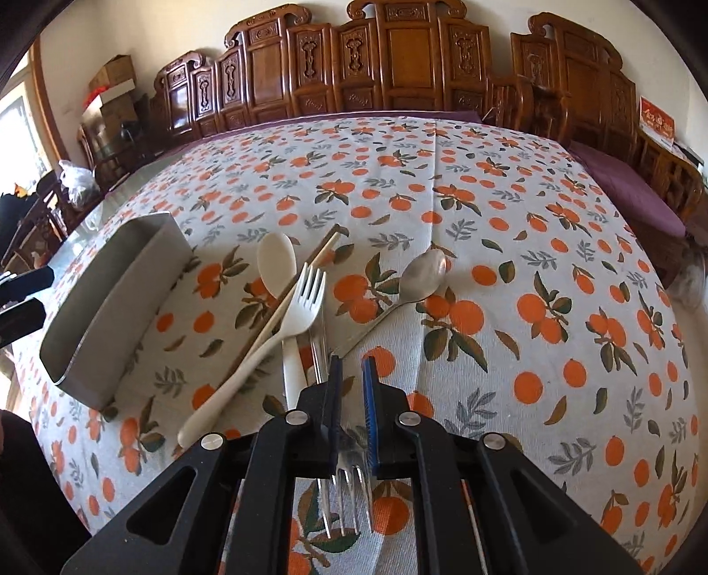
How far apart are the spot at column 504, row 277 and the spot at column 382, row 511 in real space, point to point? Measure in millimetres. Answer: ~183 mm
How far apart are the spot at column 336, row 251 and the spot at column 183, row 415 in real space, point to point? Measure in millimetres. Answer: ~180 mm
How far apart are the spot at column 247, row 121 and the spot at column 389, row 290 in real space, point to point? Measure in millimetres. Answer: ~1497 mm
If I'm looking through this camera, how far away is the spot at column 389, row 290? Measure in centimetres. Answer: ~19.7 cm
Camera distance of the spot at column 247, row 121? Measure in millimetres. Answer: ~1179 mm
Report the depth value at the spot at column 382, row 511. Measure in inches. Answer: ~4.2 in
